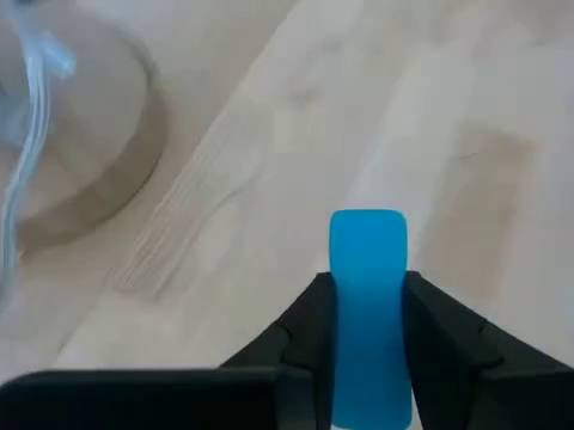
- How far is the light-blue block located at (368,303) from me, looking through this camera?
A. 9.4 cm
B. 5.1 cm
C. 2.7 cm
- A
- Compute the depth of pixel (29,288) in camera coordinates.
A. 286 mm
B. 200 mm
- B
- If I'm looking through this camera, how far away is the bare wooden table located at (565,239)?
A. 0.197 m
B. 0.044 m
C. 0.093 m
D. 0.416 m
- A
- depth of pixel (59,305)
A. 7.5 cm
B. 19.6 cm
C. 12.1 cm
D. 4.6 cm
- B
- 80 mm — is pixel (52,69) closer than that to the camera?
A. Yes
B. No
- B
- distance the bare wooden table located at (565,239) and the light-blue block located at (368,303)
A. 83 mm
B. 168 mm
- B
